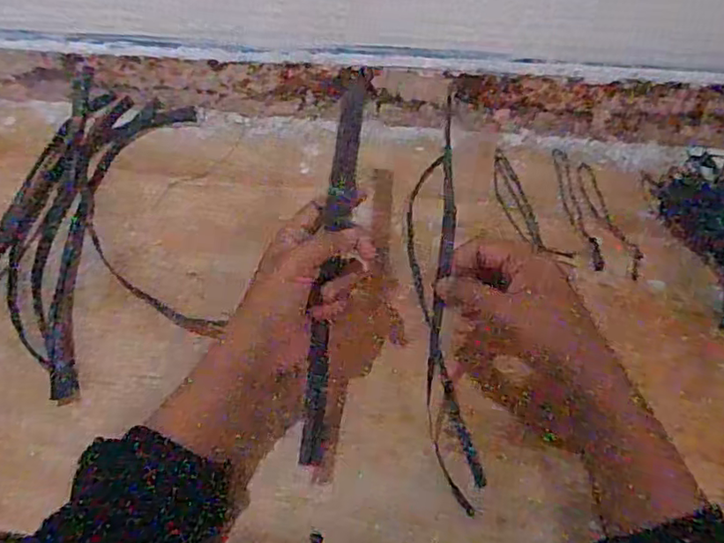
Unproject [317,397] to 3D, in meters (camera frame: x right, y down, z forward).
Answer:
(-0.030, 0.086, 0.402)

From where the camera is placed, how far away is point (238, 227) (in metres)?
0.491

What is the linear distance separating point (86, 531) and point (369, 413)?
19.2 centimetres

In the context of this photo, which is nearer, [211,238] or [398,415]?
[398,415]

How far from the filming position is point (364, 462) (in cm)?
40.4

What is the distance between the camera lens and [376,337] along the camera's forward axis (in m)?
0.448

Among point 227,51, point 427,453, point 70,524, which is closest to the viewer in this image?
point 70,524

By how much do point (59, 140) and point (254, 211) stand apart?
0.187m

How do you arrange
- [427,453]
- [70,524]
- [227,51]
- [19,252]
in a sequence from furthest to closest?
[227,51] → [19,252] → [427,453] → [70,524]

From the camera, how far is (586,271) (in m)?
0.475

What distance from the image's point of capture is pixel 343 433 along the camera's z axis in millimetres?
410

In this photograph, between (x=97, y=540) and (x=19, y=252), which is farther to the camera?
(x=19, y=252)

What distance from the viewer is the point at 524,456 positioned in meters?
0.407

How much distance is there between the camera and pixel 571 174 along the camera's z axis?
0.520m

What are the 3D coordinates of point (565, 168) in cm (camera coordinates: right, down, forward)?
(17.6, -8.9, 52.3)

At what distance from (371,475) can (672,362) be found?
23.9 cm

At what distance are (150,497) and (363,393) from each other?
6.19 inches

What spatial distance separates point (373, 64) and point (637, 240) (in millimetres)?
260

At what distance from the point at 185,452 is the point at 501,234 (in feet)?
0.951

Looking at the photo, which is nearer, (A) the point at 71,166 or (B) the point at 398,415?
(B) the point at 398,415

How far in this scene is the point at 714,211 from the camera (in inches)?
18.62

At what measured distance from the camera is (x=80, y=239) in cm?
47.2

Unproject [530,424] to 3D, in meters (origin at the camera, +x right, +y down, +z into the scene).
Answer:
(0.116, 0.106, 0.415)
